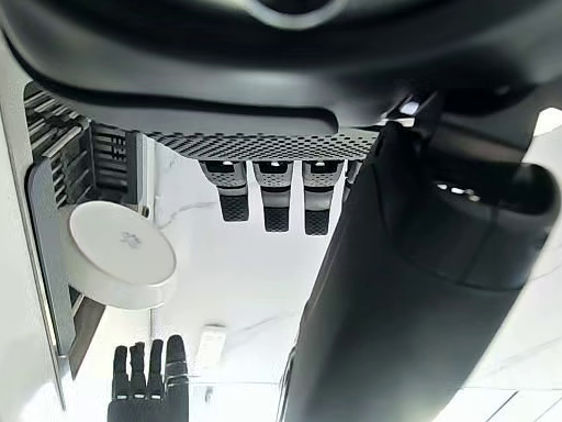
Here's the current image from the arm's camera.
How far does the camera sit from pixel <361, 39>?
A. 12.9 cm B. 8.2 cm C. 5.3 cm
C
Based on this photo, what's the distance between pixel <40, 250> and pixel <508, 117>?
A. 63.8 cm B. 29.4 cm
B
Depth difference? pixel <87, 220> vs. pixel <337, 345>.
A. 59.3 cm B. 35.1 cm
B
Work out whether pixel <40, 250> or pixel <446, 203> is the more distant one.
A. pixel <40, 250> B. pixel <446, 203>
A
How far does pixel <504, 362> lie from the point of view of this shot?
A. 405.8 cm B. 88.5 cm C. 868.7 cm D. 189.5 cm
B
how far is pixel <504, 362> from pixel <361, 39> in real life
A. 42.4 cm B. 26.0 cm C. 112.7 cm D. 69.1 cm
C
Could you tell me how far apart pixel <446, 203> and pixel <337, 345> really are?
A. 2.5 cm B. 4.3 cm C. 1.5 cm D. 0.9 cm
B
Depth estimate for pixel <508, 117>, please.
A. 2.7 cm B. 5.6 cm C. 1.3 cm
B
